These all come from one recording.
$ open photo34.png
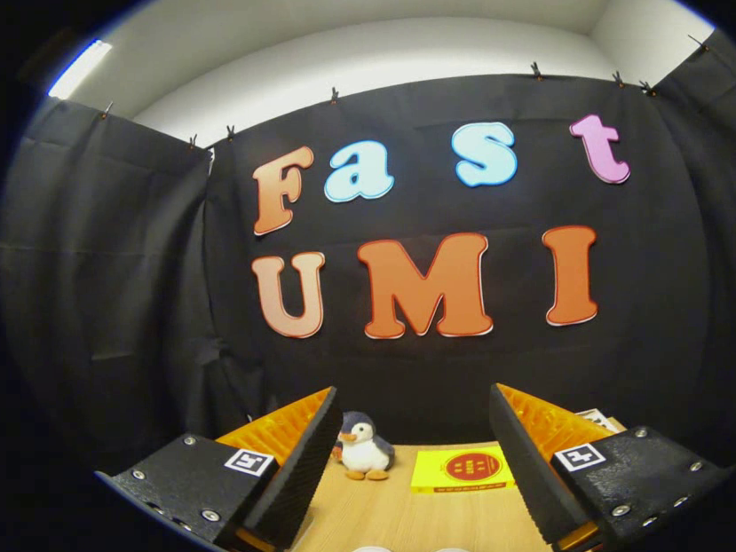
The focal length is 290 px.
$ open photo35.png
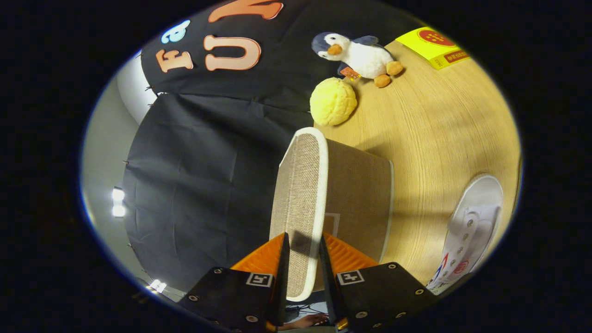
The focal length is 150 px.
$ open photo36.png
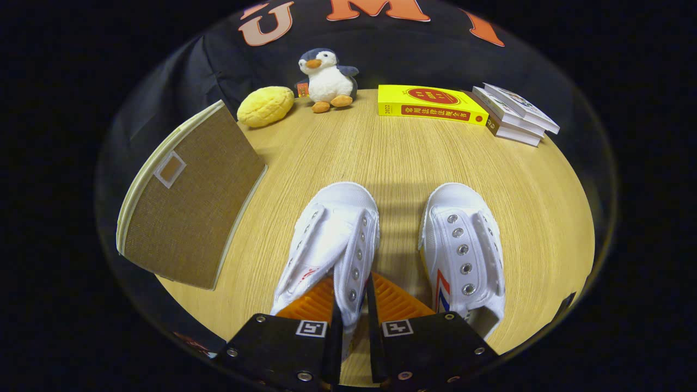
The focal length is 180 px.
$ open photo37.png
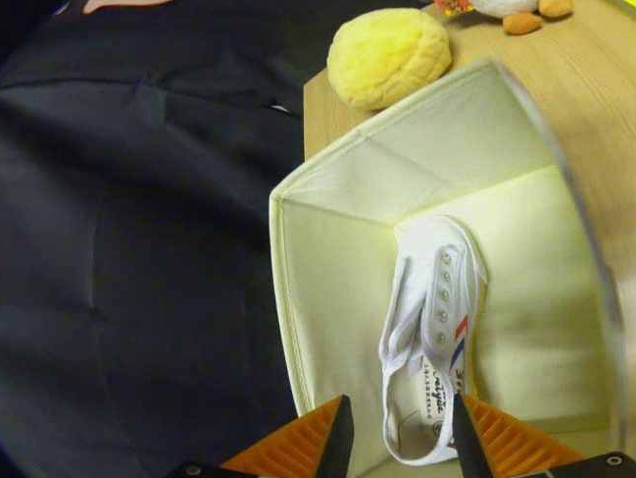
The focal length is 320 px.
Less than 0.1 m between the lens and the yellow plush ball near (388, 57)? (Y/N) N
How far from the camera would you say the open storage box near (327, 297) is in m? 0.237 m
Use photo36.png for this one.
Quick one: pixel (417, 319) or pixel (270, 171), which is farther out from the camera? pixel (270, 171)
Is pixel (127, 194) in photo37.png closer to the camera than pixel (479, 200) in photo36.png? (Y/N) N
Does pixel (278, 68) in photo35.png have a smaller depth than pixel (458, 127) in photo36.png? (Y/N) N
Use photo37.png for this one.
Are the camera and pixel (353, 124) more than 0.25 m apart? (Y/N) Y
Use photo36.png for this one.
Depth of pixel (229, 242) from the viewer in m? 0.221 m
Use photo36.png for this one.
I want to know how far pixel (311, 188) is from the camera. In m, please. 0.259 m
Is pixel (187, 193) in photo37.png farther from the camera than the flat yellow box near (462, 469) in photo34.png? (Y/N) Y
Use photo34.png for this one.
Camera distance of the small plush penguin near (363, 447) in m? 0.562 m
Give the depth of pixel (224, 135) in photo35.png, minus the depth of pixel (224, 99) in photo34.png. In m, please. -0.475 m
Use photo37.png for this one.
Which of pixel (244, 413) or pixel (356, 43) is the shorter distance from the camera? pixel (356, 43)
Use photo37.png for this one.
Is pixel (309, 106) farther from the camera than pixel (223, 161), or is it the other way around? pixel (223, 161)
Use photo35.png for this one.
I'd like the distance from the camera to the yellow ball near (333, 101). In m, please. 0.354 m
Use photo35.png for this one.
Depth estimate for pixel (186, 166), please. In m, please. 0.759 m
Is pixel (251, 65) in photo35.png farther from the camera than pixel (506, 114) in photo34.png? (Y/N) N
